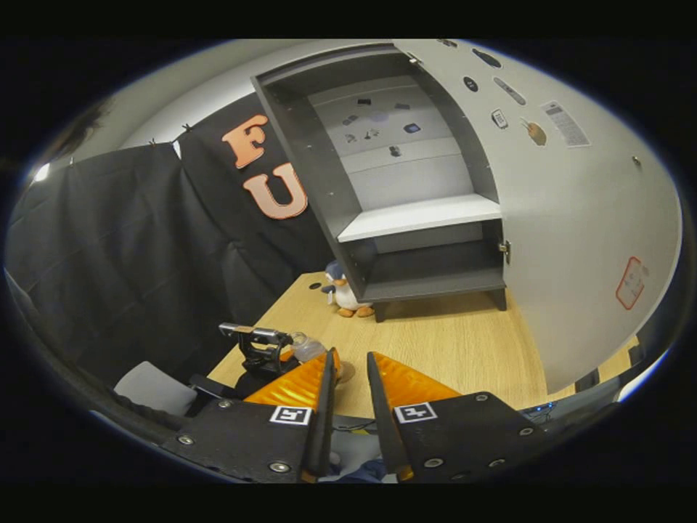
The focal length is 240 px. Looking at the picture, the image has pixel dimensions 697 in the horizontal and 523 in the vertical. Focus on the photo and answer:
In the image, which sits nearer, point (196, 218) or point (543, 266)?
point (543, 266)

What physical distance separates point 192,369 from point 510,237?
1.363m

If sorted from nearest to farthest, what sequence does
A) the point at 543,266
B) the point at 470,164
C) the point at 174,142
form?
1. the point at 543,266
2. the point at 470,164
3. the point at 174,142

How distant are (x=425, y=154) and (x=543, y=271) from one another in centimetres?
64.1

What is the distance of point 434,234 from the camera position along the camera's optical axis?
86.0cm

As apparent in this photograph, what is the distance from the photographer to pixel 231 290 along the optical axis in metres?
1.141

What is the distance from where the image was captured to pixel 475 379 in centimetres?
39.6

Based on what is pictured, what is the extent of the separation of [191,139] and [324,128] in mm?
894

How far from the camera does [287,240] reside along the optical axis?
1166mm

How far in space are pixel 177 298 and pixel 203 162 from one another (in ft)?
2.813

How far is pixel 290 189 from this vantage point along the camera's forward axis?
106.0 cm

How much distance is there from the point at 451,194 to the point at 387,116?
1.313 feet

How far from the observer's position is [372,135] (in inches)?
28.04

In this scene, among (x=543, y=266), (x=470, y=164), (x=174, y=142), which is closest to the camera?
(x=543, y=266)

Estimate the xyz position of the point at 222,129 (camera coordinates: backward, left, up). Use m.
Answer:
(-0.921, 0.673, 0.816)

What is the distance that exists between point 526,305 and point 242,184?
1269 mm

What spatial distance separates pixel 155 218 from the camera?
38.18 inches

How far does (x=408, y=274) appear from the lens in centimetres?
72.2

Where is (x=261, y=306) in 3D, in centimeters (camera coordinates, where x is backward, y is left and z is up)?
(-120.3, 48.7, -28.1)

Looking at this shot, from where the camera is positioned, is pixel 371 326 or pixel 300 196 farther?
pixel 300 196

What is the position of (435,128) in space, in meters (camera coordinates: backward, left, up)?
(-0.658, -0.311, 0.537)

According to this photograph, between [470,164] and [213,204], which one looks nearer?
[470,164]

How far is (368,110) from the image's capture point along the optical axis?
0.660 meters
